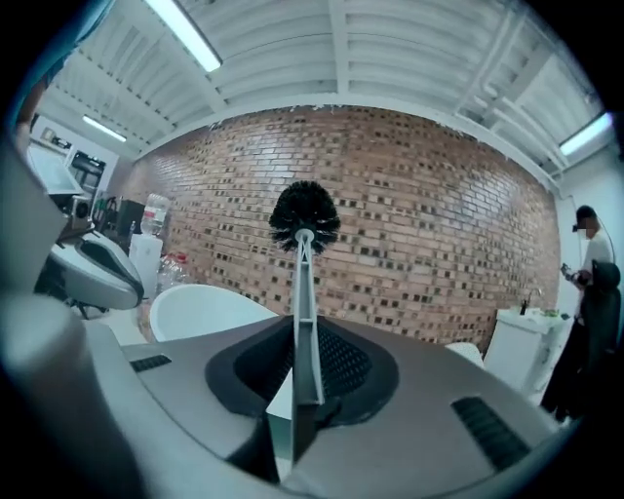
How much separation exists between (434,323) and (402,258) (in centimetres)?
53.3

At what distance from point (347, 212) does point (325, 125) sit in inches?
33.76

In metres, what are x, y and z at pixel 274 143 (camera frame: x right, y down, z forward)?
(-0.315, -0.902, 1.169)

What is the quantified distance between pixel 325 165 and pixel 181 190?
167.4 centimetres

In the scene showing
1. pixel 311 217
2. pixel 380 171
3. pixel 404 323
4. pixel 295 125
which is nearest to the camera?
pixel 311 217

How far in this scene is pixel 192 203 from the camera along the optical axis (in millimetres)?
1292

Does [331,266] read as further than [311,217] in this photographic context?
Yes

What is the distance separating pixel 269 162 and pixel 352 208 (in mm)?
802

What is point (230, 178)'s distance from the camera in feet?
3.987

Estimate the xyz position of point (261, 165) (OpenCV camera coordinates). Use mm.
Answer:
(-412, -679, 1162)

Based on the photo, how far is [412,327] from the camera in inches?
31.14

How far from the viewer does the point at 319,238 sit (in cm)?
14.8

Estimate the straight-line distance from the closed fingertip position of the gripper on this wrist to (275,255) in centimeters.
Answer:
95.9

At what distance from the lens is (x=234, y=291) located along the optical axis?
1.070 metres

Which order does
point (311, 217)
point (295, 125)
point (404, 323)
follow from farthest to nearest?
point (295, 125), point (404, 323), point (311, 217)

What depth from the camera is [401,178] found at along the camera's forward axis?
3.015 feet

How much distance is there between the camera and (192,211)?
127.8 cm

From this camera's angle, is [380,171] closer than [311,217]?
No

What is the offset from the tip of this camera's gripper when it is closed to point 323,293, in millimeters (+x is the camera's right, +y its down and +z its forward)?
(99, 283, 833)

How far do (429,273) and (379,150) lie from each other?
0.974m

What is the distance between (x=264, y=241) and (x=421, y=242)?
1108 mm

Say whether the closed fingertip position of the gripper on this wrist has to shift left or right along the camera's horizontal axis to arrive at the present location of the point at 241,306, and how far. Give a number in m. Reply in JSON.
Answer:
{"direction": "left", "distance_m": 0.479}

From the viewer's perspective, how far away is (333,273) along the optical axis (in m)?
0.942

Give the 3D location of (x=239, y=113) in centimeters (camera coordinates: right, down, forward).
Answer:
(-85.7, -159.3, 135.0)

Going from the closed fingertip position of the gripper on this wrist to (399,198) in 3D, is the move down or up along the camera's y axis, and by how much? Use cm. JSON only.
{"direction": "up", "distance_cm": 36.5}

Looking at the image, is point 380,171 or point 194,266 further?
point 194,266

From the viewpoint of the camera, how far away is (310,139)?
1.100m
